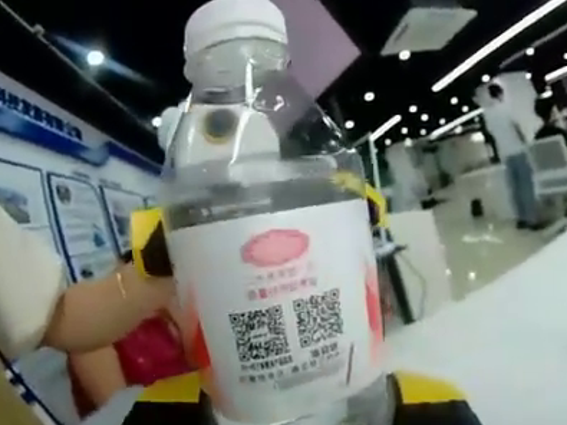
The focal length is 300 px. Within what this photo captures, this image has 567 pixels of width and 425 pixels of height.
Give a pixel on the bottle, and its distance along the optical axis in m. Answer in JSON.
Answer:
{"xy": [277, 320], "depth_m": 0.073}

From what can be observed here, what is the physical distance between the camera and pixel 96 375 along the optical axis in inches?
22.09

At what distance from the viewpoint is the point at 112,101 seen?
8.992ft

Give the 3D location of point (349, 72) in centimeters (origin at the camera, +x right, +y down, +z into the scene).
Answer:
(12.5, -27.7, 54.4)

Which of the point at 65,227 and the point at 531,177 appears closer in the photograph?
the point at 65,227

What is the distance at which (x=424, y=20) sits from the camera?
2431mm

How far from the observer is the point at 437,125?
457.8 centimetres

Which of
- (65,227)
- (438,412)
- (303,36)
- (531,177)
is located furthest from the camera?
(531,177)

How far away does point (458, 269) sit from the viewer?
2646 millimetres

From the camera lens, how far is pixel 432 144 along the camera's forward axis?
15.208 ft

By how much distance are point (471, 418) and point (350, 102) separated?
5.456 meters

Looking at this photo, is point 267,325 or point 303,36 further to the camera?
point 303,36

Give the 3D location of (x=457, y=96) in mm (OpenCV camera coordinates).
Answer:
(2934, -2080, 4381)

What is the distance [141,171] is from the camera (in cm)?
340.4

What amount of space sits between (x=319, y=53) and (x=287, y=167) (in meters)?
0.601

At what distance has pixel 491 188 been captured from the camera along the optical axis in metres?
3.804

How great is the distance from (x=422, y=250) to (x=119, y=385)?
1.891 meters

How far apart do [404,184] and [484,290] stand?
4620 mm
